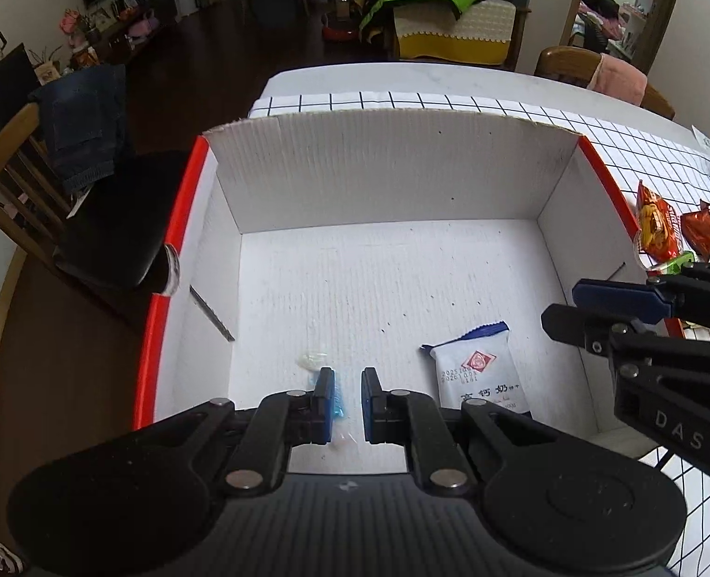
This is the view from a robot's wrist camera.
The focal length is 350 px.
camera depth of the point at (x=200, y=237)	0.190 metres
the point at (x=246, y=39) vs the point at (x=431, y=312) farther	the point at (x=246, y=39)
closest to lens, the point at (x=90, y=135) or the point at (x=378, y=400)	the point at (x=378, y=400)
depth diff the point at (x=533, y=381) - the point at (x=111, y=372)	-0.710 metres
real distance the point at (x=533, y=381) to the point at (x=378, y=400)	0.170 metres
